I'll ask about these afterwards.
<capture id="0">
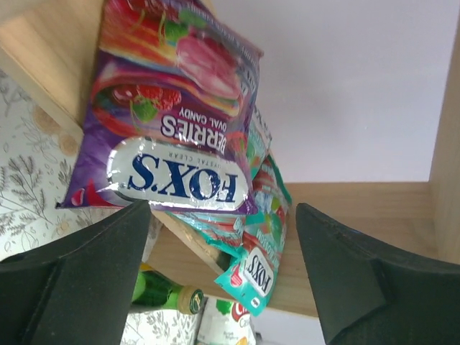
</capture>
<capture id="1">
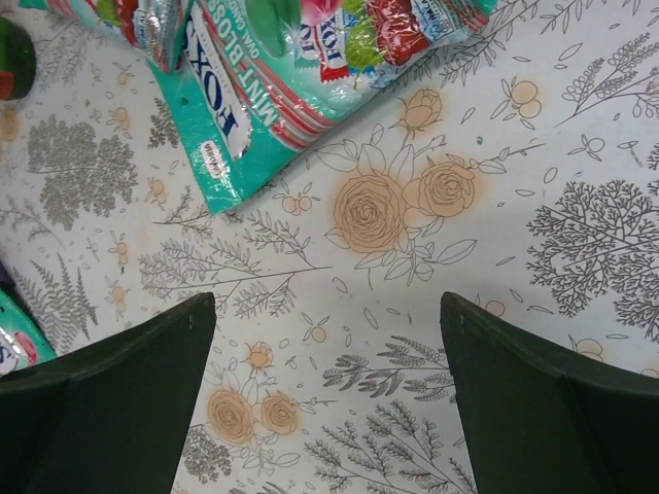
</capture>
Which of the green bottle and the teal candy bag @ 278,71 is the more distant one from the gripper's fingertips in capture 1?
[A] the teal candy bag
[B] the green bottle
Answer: B
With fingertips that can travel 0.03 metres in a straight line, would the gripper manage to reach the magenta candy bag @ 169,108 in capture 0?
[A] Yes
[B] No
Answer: B
